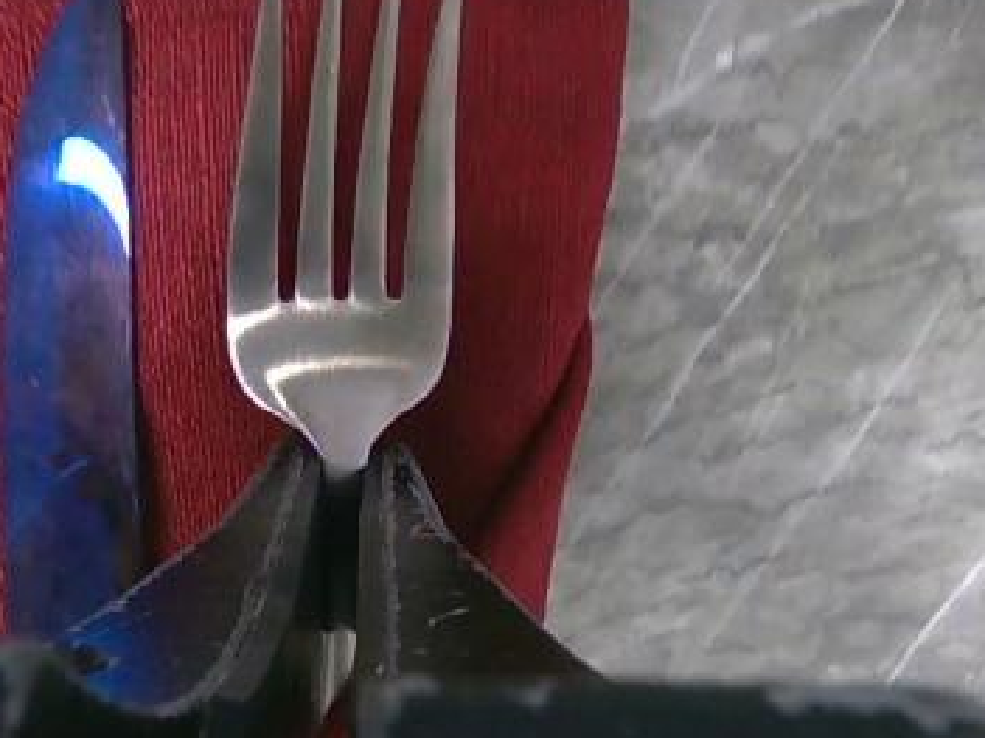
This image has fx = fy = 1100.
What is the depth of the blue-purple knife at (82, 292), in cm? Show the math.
Real size ≈ 1.5 cm
Opposite edges: (5, 295), (131, 291)
Apparent size = √((131 − 5)² + (295 − 291)²) = 126 px
Depth = focal length × real size ÷ apparent size = 1100 × 1.5 ÷ 126 = 13.1 cm
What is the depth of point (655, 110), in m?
0.156
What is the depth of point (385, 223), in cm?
13.6
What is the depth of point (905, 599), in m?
0.197
